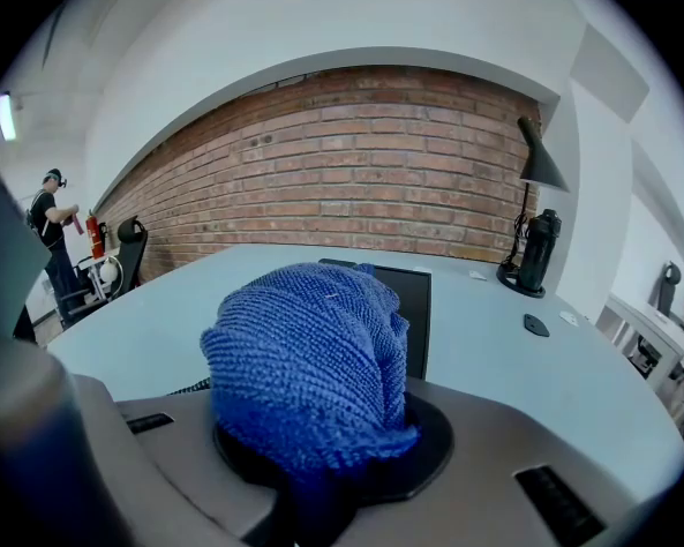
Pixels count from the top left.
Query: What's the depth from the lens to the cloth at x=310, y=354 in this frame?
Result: approximately 5.5 cm
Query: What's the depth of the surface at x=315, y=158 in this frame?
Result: approximately 55.9 cm
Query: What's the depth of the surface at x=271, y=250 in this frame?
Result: approximately 62.2 cm
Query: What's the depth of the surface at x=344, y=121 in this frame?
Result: approximately 49.2 cm
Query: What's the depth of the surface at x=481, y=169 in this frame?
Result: approximately 45.1 cm
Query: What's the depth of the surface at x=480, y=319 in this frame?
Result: approximately 25.7 cm
